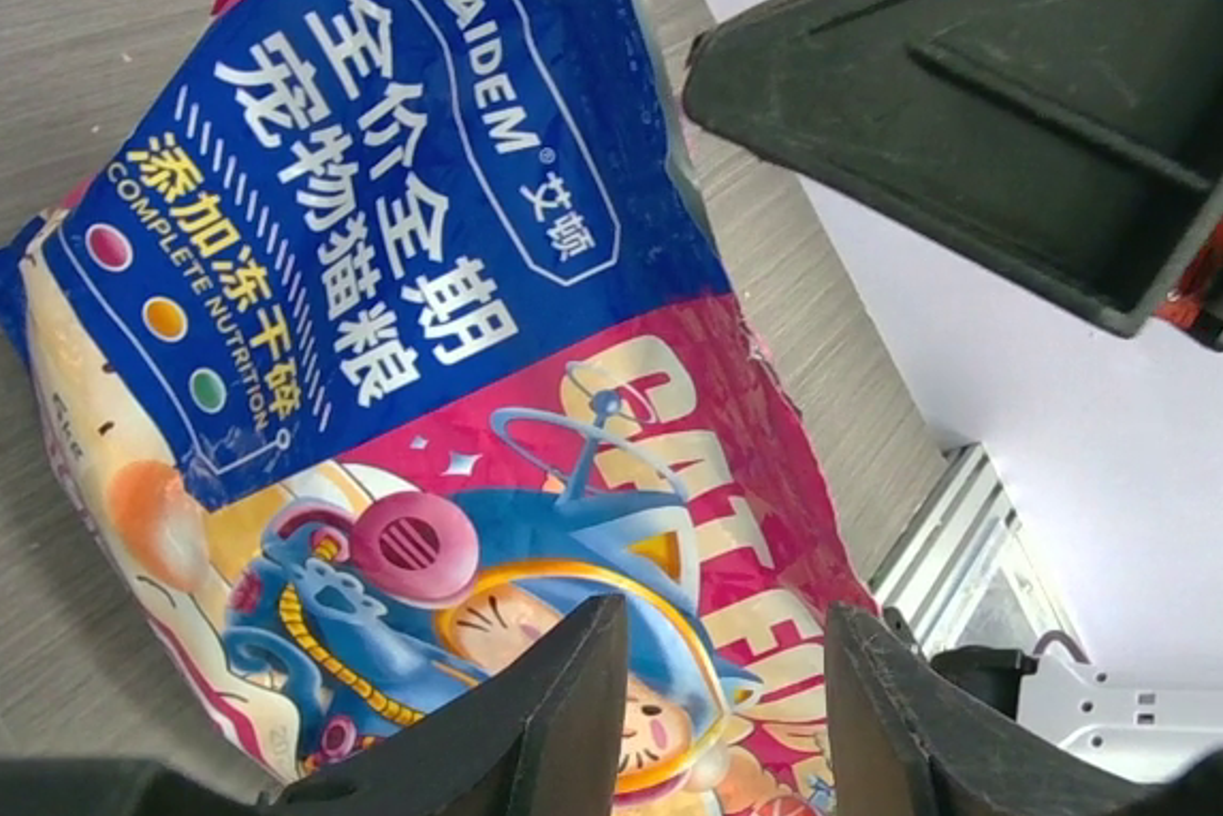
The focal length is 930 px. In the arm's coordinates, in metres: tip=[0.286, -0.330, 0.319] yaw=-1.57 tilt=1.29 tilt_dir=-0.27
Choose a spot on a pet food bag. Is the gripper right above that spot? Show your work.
Pet food bag: at (421, 421)
Spot straight below the gripper: (300, 696)
Error right in the image ≈ -0.015 m, after correcting for the viewing angle (in raw pixels, the point is right of the landing spot)
Error up in the image ≈ 0.056 m
Image right, in the arm's axes = (cos(yaw), sin(yaw)) = (cos(-1.57), sin(-1.57)) = (0.001, -1.000)
Image up, in the arm's axes = (-sin(yaw), cos(yaw)) = (1.000, 0.001)
Move = error right × image right + error up × image up = -0.015 × (0.001, -1.000) + 0.056 × (1.000, 0.001) = (0.056, 0.015) m
Goal = tip + move = (0.286, -0.330) + (0.056, 0.015) = (0.342, -0.315) m
Length of the move = √(0.056² + 0.015²) = 0.058 m
Lined up (within 0.02 m)? 0.058 ≥ 0.02, so no
